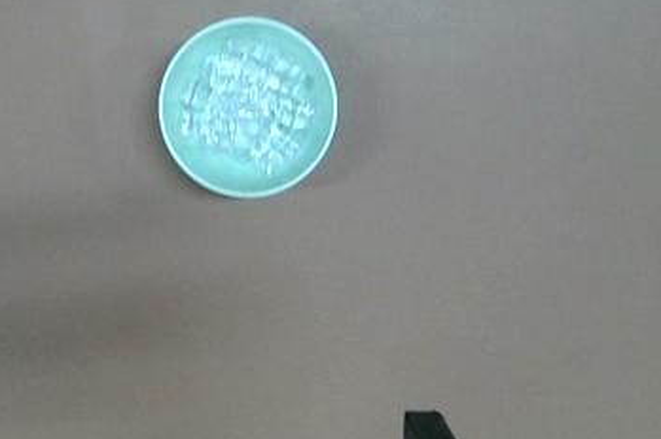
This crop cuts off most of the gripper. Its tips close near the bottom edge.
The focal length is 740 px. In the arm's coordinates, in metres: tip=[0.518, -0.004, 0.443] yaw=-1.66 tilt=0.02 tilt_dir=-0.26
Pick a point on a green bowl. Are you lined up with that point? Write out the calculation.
Green bowl: at (207, 163)
Spot straight below the gripper: (222, 190)
Offset right in the image ≈ -0.012 m
Offset up in the image ≈ 0.019 m
Image right, in the arm's axes = (cos(yaw), sin(yaw)) = (cos(-1.66), sin(-1.66)) = (-0.089, -0.996)
Image up, in the arm's axes = (-sin(yaw), cos(yaw)) = (0.996, -0.089)
Move = offset right × image right + offset up × image up = -0.012 × (-0.089, -0.996) + 0.019 × (0.996, -0.089) = (0.020, 0.010) m
New position = tip + move = (0.518, -0.004) + (0.020, 0.010) = (0.538, 0.006) m
Length of the move = √(0.020² + 0.010²) = 0.022 m
Lined up (within 0.02 m)? 0.022 ≥ 0.02, so no
